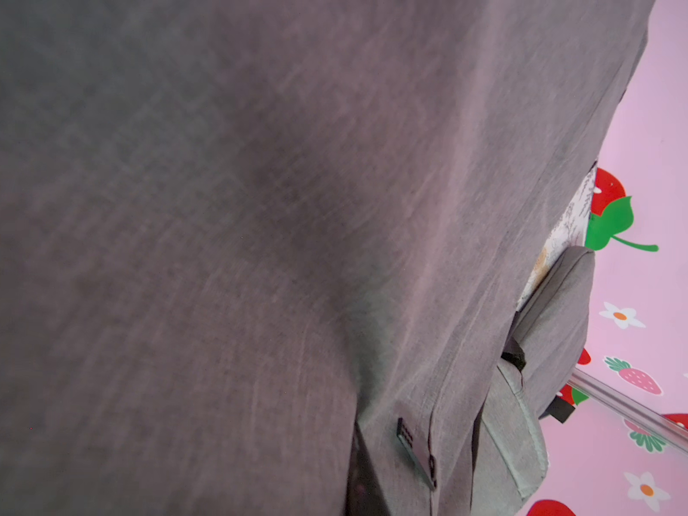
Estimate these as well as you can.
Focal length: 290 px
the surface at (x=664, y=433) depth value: 60 cm
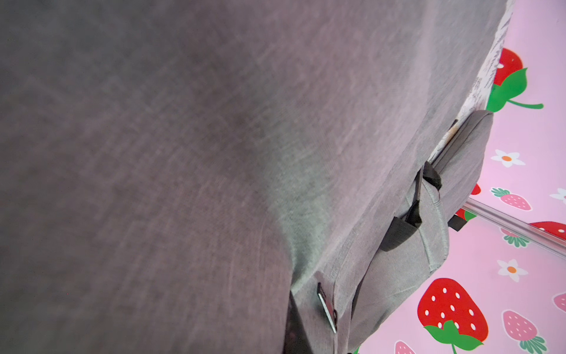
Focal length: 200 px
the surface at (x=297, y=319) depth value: 7 cm
